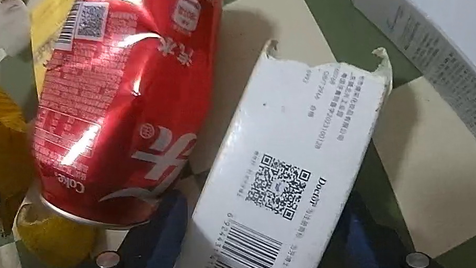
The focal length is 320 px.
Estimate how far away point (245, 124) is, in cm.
10.1
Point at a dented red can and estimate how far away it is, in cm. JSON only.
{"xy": [128, 83], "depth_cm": 9.9}
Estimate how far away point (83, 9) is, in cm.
10.5
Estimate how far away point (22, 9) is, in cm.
17.7
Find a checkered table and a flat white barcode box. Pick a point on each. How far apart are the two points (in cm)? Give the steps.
Checkered table: pixel (400, 83), depth: about 12.8 cm
Flat white barcode box: pixel (291, 177), depth: about 9.4 cm
Offset across the image: about 5.9 cm
Depth offset = 12.8 - 9.4 = 3.4 cm
Distance = sqrt(offset across the image^2 + depth offset^2) = sqrt(5.9^2 + 3.4^2) = 6.8 cm
